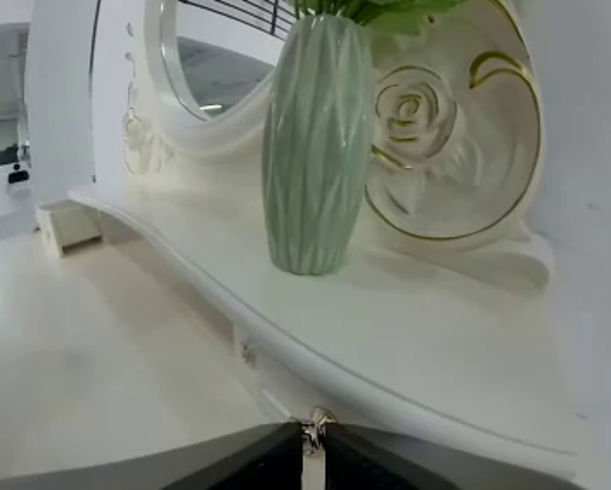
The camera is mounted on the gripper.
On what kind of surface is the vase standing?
A smooth white furniture top.
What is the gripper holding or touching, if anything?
The gripper appears to be at a small, shiny metallic knob on the front of the white furniture.
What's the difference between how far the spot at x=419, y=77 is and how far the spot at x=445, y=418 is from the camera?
By about 3.5in.
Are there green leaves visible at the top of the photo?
Yes, there are.
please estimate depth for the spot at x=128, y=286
Its depth is about 10.8in.
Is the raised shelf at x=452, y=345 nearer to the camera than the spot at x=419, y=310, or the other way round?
It's the raised shelf at x=452, y=345.
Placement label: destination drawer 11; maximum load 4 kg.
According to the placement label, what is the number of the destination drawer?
The destination is drawer 11.
